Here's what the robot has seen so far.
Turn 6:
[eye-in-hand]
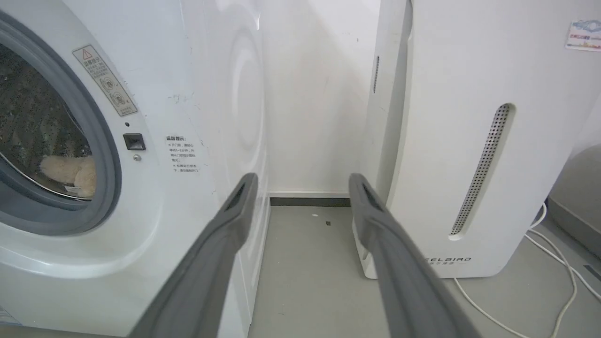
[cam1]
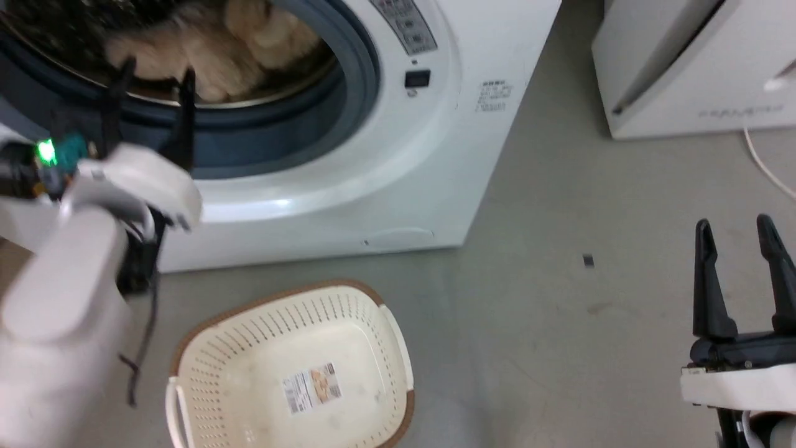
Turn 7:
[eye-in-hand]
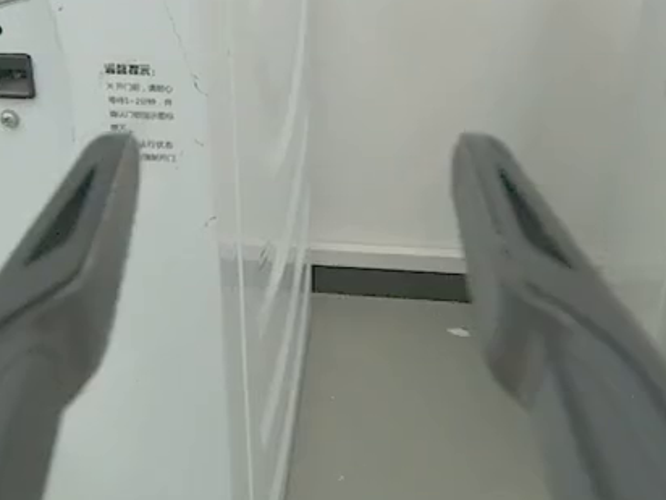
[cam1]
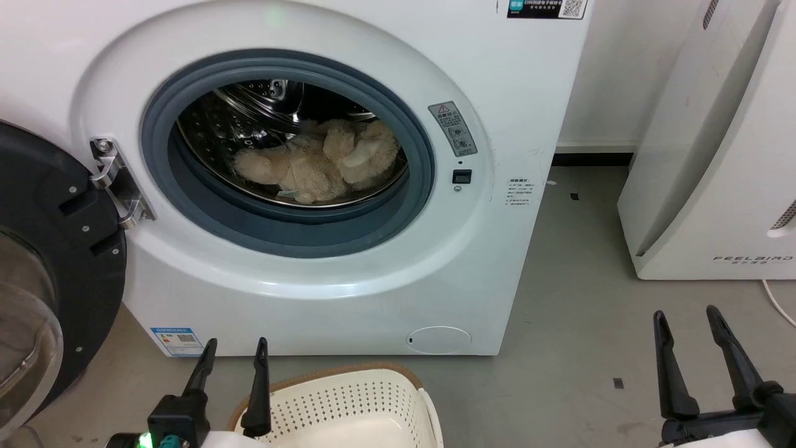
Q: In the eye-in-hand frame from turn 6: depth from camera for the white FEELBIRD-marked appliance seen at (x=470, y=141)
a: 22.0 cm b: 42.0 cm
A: b
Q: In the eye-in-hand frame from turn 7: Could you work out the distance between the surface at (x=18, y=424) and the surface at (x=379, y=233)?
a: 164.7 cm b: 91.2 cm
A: b
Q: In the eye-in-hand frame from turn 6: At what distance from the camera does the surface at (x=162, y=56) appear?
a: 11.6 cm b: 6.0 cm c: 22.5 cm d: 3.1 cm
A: c
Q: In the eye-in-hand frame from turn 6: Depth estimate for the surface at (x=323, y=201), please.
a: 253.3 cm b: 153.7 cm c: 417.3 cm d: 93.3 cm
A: d
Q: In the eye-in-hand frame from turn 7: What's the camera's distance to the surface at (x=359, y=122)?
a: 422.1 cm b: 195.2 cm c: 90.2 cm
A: c
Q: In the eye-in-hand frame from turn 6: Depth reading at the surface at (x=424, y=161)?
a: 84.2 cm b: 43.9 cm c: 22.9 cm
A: b
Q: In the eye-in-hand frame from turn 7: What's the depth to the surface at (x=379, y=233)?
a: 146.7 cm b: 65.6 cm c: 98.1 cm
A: c
